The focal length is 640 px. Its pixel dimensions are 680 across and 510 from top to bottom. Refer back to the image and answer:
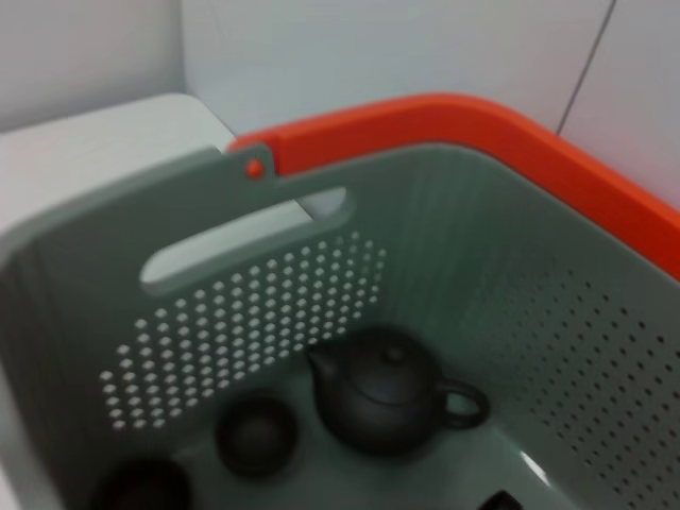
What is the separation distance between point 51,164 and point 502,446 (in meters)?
0.41

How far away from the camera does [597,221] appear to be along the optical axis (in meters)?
0.29

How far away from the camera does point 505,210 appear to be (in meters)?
0.33

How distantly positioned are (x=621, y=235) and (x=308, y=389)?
20.5 cm

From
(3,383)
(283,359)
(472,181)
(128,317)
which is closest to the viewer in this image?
(3,383)

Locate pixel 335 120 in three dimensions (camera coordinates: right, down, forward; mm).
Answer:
(-5, -63, 294)

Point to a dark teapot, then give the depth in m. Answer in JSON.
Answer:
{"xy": [388, 392], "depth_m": 0.356}

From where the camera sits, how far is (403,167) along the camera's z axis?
1.092ft

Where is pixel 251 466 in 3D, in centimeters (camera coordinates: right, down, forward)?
(-5.2, 11.3, 35.0)

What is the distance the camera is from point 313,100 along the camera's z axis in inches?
18.90

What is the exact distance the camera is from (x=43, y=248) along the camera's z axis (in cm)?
22.8

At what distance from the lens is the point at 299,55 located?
18.63 inches

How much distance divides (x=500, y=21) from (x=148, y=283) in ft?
0.70

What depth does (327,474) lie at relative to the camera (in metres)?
0.37

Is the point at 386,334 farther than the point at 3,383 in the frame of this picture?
Yes

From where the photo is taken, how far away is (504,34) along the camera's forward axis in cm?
32.7

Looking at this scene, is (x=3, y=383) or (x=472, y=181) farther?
(x=472, y=181)

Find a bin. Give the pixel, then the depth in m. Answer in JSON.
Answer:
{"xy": [267, 308], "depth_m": 0.344}

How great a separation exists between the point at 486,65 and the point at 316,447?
0.771ft
